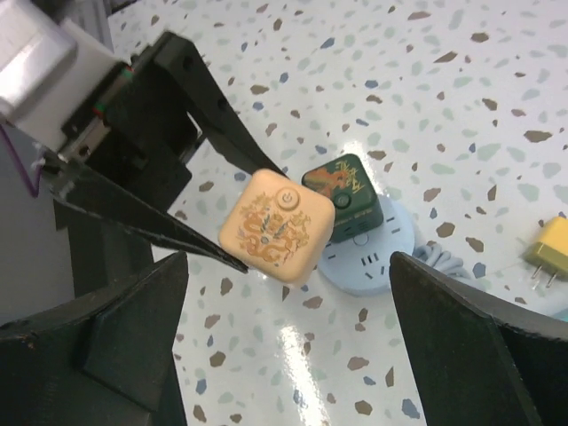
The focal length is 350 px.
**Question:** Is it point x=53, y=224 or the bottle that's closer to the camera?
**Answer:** This image doesn't seem to have a bottle in it.

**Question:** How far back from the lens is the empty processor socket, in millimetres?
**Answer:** I don't see the empty processor socket anywhere in the frame.

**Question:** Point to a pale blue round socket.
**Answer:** x=377, y=257

